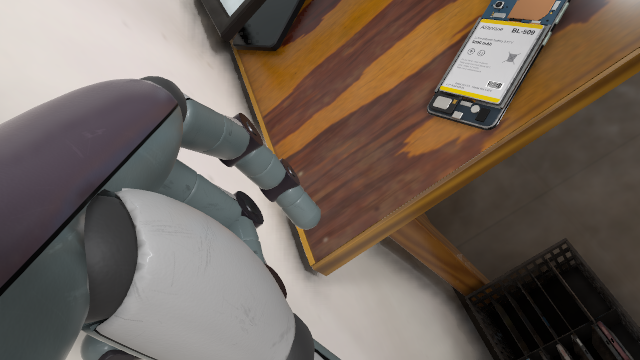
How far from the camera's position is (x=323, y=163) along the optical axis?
501 millimetres

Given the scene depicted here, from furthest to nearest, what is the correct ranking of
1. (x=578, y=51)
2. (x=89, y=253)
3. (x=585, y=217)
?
(x=585, y=217) > (x=578, y=51) > (x=89, y=253)

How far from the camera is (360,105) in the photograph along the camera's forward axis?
509mm

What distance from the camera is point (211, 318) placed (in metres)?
0.088

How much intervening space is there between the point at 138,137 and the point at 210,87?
1.588 ft

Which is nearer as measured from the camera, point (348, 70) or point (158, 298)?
point (158, 298)

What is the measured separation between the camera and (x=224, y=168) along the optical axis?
455 millimetres

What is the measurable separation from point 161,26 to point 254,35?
152 mm

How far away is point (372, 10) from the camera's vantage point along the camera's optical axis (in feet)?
1.860

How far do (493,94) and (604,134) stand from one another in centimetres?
86.4

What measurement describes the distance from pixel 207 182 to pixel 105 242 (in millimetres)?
85

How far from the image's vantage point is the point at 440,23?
1.629 ft

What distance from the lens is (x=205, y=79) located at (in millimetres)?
564

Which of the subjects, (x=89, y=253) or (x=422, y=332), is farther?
(x=422, y=332)

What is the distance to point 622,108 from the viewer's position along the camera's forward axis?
110.9cm

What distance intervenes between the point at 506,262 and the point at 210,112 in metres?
1.087

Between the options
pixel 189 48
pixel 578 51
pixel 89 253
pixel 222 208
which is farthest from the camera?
pixel 189 48

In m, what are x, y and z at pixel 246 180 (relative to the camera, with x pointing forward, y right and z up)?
(0.483, -0.076, -0.001)

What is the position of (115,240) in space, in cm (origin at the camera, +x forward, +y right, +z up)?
(7.8, -3.4, -1.0)

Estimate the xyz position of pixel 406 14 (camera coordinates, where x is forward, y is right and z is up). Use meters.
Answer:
(0.531, 0.098, 0.187)

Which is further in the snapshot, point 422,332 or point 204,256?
point 422,332

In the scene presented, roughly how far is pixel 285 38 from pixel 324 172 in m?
0.242

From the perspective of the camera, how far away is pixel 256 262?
0.330 ft
